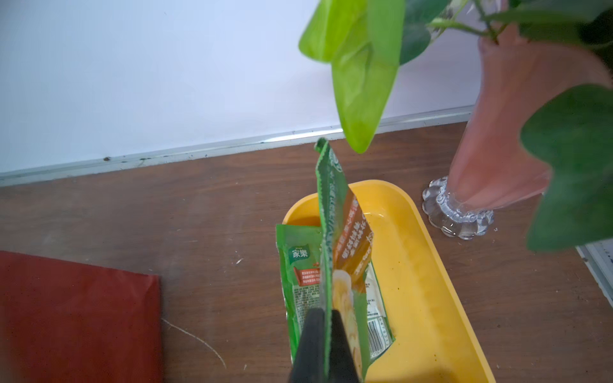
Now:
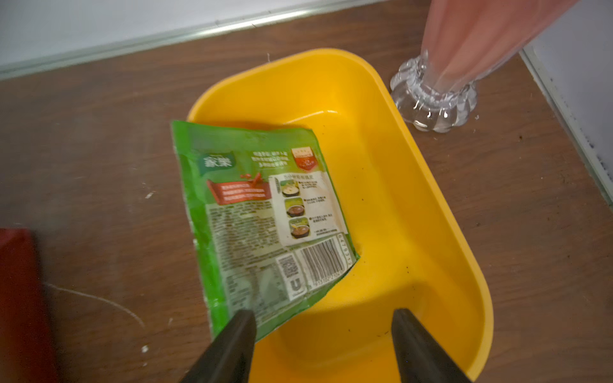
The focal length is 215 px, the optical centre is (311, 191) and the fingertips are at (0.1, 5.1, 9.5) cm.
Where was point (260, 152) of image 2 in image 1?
[325, 245]
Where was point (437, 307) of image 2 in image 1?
out of view
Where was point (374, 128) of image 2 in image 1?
[410, 237]
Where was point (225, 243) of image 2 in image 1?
[304, 318]
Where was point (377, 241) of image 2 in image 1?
[409, 327]
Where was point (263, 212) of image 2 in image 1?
[328, 296]
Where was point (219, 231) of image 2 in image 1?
[299, 306]
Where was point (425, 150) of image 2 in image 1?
[451, 254]
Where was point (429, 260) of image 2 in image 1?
[452, 354]
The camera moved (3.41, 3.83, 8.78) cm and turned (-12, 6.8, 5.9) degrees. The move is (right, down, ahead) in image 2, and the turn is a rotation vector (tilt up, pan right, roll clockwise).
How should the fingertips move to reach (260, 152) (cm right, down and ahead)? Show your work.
Match in image 1: (325, 245)
Lens distortion: small, but non-square pixels can throw off triangulation
Estimated depth: about 17.8 cm
Right of the camera = (x - centre x) * depth / focal length = (260 - 311) * 17.8 / 215 = -4.2 cm
Down from the camera = (y - centre y) * depth / focal length = (152 - 191) * 17.8 / 215 = -3.2 cm
From the fingertips = (right, down, depth) - fingertips = (-4.2, -3.2, 17.8) - (0.1, 5.1, 9.5) = (-4.3, -8.3, 8.3) cm
Between the fingers? no
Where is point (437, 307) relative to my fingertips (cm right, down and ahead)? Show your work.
Match in image 1: out of view, so can't triangulate
Estimated depth: about 17.6 cm
Right of the camera: about 10.3 cm
Down from the camera: about 8.9 cm
From the fingertips = (right, down, depth) - fingertips = (10.3, 8.9, 17.6) - (0.1, 5.1, 9.5) = (10.2, 3.8, 8.1) cm
Between the fingers? no
